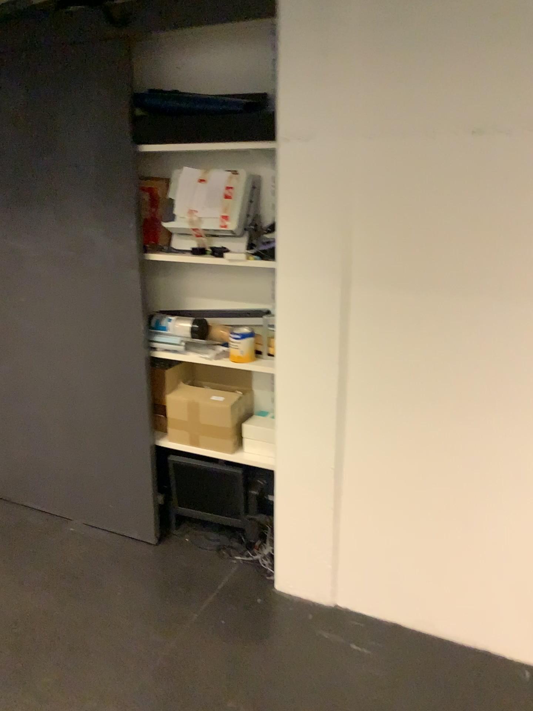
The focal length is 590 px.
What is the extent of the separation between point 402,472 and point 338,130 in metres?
1.11

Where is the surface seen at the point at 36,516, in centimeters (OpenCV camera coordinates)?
(-110, 81, 283)

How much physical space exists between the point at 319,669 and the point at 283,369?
3.25ft

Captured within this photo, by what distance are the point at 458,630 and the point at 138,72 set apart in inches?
95.4

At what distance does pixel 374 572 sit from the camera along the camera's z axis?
2111 millimetres

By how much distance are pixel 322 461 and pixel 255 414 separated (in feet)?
1.37

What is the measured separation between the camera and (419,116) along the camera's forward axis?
1.67m

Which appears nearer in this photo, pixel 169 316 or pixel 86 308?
pixel 86 308

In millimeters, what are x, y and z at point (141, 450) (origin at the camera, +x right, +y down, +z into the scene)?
(-522, 431, 2486)

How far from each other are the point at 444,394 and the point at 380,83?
94cm

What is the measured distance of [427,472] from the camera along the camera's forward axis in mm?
1930

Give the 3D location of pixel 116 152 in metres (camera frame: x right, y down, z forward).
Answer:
(-0.55, -0.72, 2.18)

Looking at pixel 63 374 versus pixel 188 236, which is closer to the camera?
pixel 188 236

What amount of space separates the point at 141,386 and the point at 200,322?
362 millimetres

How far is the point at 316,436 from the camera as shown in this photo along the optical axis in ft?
6.70

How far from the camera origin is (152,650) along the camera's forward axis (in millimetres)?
2010

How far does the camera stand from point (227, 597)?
7.45 feet

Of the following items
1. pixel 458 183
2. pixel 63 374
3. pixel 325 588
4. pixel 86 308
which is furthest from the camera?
pixel 63 374

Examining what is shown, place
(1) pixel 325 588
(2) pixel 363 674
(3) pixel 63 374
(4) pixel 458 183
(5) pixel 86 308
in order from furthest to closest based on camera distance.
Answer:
(3) pixel 63 374 > (5) pixel 86 308 > (1) pixel 325 588 > (2) pixel 363 674 > (4) pixel 458 183

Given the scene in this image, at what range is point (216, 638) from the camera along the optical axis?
2.06 m

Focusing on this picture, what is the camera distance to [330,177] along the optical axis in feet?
5.94

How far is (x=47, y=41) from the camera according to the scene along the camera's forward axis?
2.17 m
